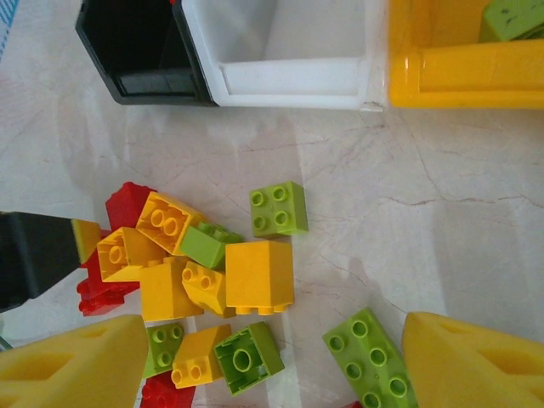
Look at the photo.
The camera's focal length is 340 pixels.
Check whether the green brick at (278, 204) measures more than 8 cm from side to side.
No
Which is farther from the spot the photo was taken from, the orange bin at (440, 68) or the green lego at (359, 344)?
The green lego
the depth at the green brick at (278, 204)? Give it in cm.
21.2 cm
What's the 3D distance the white bin at (269, 53) to the green brick at (278, 204)? Give it in cm.
12.6 cm
